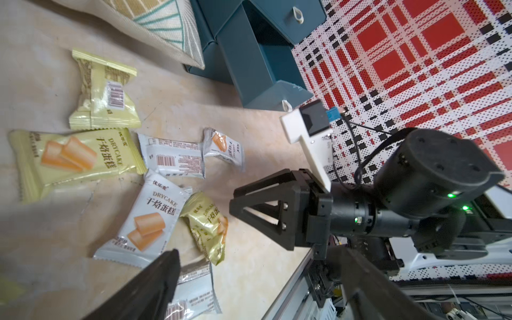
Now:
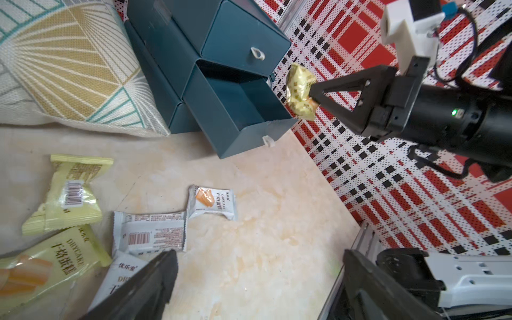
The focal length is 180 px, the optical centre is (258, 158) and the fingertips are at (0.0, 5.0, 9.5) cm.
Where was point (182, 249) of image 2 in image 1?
[203, 175]
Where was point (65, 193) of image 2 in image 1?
[107, 93]
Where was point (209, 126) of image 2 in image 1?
[240, 71]
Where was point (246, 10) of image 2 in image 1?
out of view
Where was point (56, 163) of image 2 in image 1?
[84, 61]
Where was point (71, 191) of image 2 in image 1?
[113, 92]
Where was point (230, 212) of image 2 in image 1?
[238, 162]
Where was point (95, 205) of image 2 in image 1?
[134, 112]
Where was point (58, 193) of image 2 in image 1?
[101, 91]
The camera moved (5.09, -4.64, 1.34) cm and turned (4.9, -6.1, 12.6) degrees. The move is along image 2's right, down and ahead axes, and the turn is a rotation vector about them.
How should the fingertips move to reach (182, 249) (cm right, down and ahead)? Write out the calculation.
Same point in image 1: (203, 175)
Lens distortion: small, but non-square pixels can throw off triangulation
Depth ≈ 22.8 cm
Right of the camera ≈ -9.6 cm
Down from the camera ≈ 10.8 cm
Offset = (right, down, depth) − fingertips = (-9.6, 10.8, 22.8) − (0.0, 5.0, 9.5) = (-9.6, 5.8, 13.3) cm
Between the fingers? no
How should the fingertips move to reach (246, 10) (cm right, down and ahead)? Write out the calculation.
Same point in image 1: out of view, so can't triangulate
Depth ≈ 23.4 cm
Right of the camera ≈ -1.7 cm
Down from the camera ≈ -17.9 cm
Offset = (right, down, depth) − fingertips = (-1.7, -17.9, 23.4) − (0.0, 5.0, 9.5) = (-1.7, -22.9, 13.9) cm
Between the fingers? no
